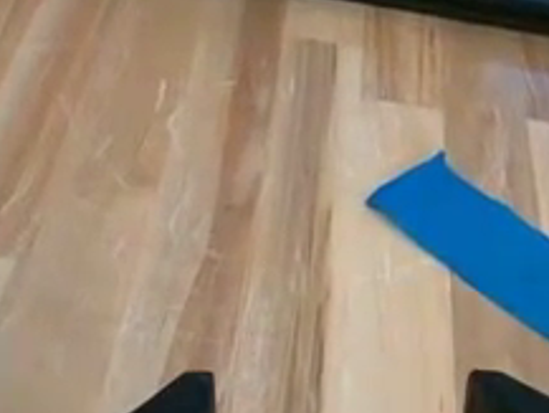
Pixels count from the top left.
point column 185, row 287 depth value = 33.4cm
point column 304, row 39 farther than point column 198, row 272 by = 12.0cm
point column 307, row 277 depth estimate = 34.7cm
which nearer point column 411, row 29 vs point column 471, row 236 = point column 471, row 236
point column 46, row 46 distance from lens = 42.6cm
